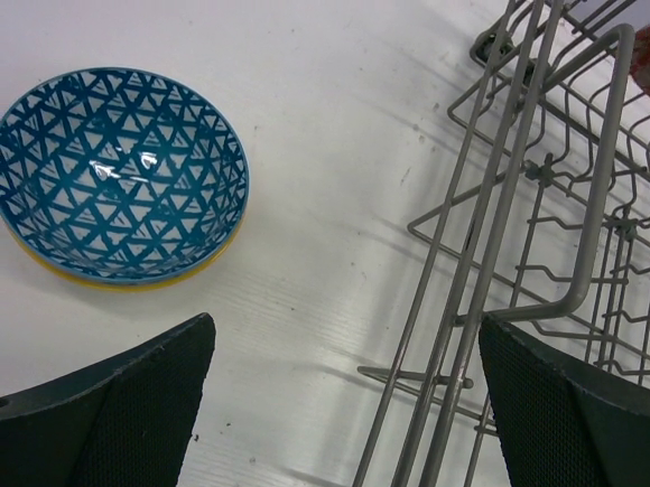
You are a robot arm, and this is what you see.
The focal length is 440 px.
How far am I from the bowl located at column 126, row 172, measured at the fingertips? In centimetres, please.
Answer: 19.8
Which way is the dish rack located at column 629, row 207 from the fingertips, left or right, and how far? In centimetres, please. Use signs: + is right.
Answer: 27.4
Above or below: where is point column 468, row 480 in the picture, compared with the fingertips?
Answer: below
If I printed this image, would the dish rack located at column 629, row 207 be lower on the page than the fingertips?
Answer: no
